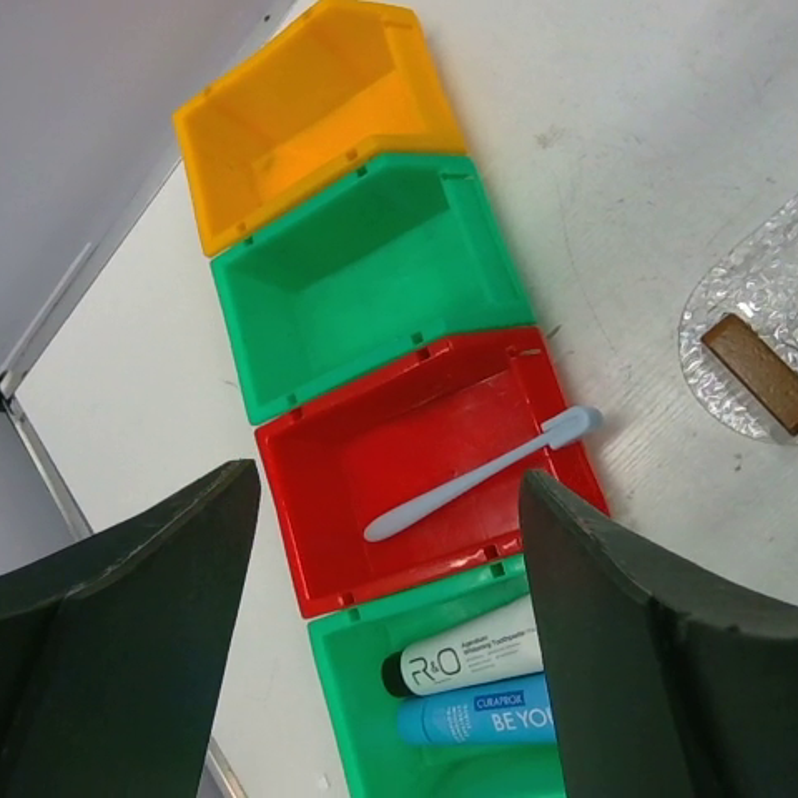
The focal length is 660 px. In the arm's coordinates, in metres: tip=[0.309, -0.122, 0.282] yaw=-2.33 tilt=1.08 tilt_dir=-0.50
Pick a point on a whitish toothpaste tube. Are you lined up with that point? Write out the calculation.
Whitish toothpaste tube: at (494, 647)
Going straight down, the gripper lands at: (598, 492)
Error right in the image ~ -0.050 m
Error up in the image ~ -0.086 m
Image right, in the arm's axes = (cos(yaw), sin(yaw)) = (cos(-2.33), sin(-2.33)) = (-0.688, -0.725)
Image up, in the arm's axes = (-sin(yaw), cos(yaw)) = (0.725, -0.688)
Move = error right * image right + error up * image up = -0.050 * (-0.688, -0.725) + (-0.086) * (0.725, -0.688) = (-0.028, 0.095) m
Goal = tip + move = (0.309, -0.122) + (-0.028, 0.095) = (0.281, -0.027) m
Distance to move = sqrt((-0.028)**2 + 0.095**2) = 0.099 m
Lined up (within 0.02 m)? 0.099 >= 0.02, so no
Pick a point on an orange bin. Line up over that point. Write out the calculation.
Orange bin: at (346, 90)
Going straight down, the gripper lands at: (598, 492)
Error right in the image ~ -0.168 m
Error up in the image ~ 0.292 m
Image right, in the arm's axes = (cos(yaw), sin(yaw)) = (cos(-2.33), sin(-2.33)) = (-0.688, -0.725)
Image up, in the arm's axes = (-sin(yaw), cos(yaw)) = (0.725, -0.688)
Move = error right * image right + error up * image up = -0.168 * (-0.688, -0.725) + 0.292 * (0.725, -0.688) = (0.327, -0.079) m
Goal = tip + move = (0.309, -0.122) + (0.327, -0.079) = (0.636, -0.201) m
Distance to move = sqrt(0.327**2 + (-0.079)**2) = 0.336 m
Lined up before moving (within 0.02 m)? 0.336 >= 0.02, so no
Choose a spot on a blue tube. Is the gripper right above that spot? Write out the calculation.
Blue tube: at (501, 714)
Going straight down, the gripper lands at: (598, 492)
Error right in the image ~ -0.048 m
Error up in the image ~ -0.123 m
Image right, in the arm's axes = (cos(yaw), sin(yaw)) = (cos(-2.33), sin(-2.33)) = (-0.688, -0.725)
Image up, in the arm's axes = (-sin(yaw), cos(yaw)) = (0.725, -0.688)
Move = error right * image right + error up * image up = -0.048 * (-0.688, -0.725) + (-0.123) * (0.725, -0.688) = (-0.056, 0.119) m
Goal = tip + move = (0.309, -0.122) + (-0.056, 0.119) = (0.253, -0.003) m
Distance to move = sqrt((-0.056)**2 + 0.119**2) = 0.132 m
Lined up (within 0.02 m)? 0.132 >= 0.02, so no
